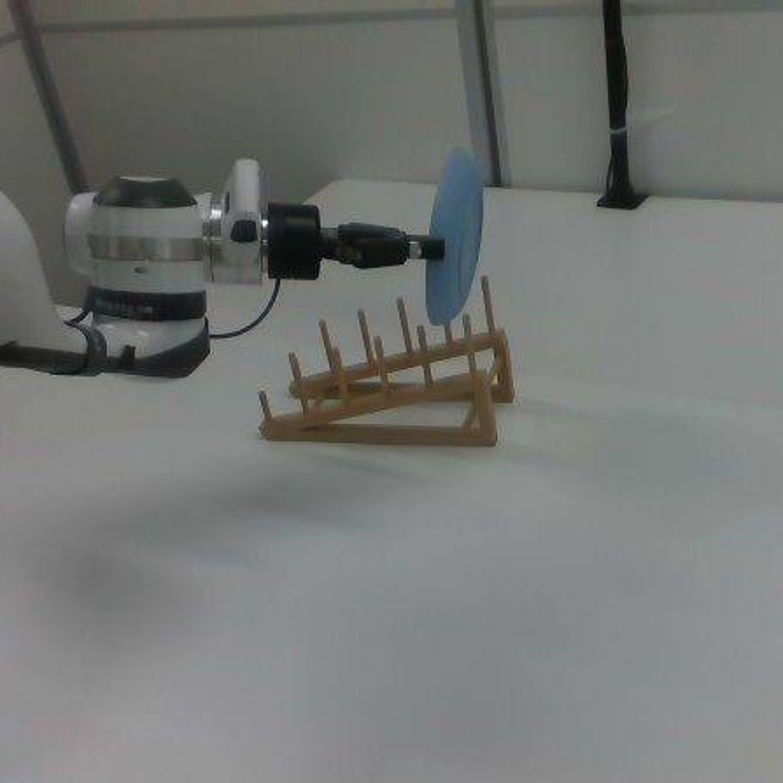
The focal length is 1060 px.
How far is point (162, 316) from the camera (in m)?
0.931
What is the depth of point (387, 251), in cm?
109.6
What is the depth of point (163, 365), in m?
0.937
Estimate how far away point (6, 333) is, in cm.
76.9
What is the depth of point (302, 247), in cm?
103.4
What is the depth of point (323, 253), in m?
1.040
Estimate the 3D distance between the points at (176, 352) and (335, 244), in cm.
19.3
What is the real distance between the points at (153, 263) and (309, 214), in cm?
18.1
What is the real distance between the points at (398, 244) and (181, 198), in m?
0.219
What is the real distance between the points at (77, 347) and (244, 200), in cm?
22.2
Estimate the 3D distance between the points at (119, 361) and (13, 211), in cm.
18.0
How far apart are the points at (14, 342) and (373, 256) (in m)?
0.369
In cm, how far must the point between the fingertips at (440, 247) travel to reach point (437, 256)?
1.3
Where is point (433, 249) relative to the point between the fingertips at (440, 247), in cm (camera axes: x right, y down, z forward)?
-0.7, 0.5, -1.7
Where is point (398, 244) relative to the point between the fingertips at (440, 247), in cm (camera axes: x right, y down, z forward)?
-4.1, 0.3, -4.2
